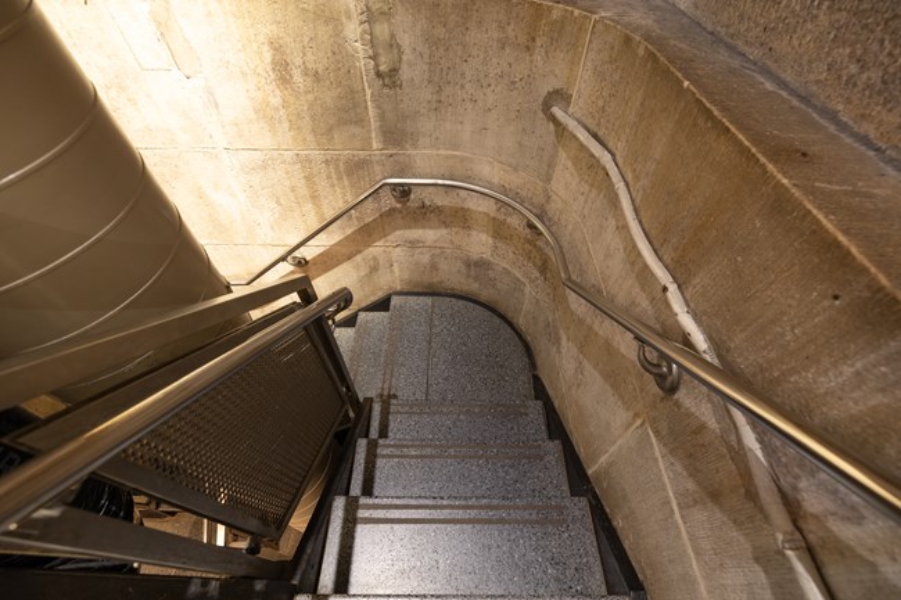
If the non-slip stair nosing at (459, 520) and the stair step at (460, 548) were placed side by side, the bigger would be the stair step.
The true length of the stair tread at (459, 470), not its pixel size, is 0.8 metres.
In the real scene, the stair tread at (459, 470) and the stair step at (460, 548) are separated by 0.3 metres, point to point.
